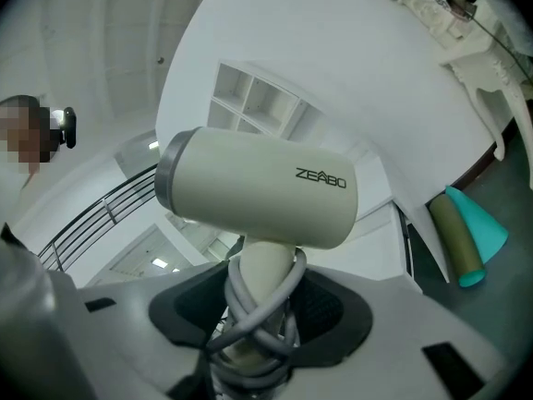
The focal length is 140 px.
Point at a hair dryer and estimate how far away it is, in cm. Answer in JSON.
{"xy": [259, 187], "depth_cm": 7.6}
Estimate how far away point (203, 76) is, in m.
1.097
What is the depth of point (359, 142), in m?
0.769
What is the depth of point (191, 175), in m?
0.075
